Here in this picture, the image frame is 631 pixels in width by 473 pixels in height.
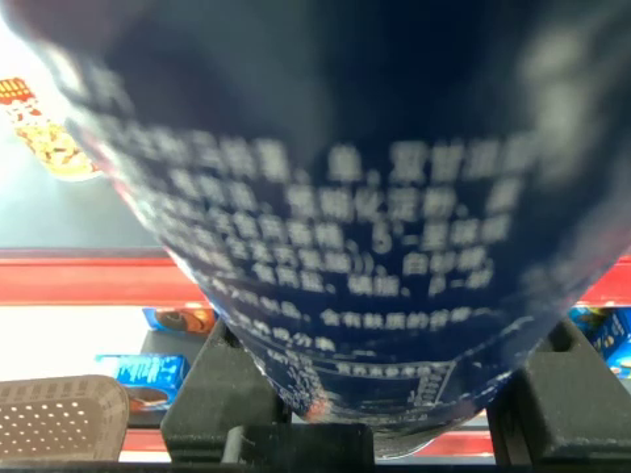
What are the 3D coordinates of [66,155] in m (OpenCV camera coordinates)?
(-0.205, -0.067, 0.367)

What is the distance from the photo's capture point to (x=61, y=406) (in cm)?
31.7

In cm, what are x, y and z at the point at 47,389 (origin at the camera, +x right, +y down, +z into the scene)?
(-19.1, 11.0, 31.8)

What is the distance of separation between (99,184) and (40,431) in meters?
0.198

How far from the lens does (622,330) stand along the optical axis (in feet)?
1.835

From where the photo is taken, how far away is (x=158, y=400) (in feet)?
2.033

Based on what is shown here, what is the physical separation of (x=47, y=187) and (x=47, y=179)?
1.2 cm

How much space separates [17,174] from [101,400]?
222 mm

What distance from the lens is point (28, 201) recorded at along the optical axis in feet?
1.211

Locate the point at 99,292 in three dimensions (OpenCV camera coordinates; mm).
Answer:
(-162, 42, 332)

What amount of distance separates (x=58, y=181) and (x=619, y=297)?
46.1 centimetres

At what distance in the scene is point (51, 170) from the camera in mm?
377

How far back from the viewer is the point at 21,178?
15.43 inches

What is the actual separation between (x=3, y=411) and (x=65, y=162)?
19.5 cm

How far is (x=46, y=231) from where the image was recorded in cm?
34.3

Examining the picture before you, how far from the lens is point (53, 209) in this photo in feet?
1.177

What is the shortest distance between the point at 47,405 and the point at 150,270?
4.71 inches

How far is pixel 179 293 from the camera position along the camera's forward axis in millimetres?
327
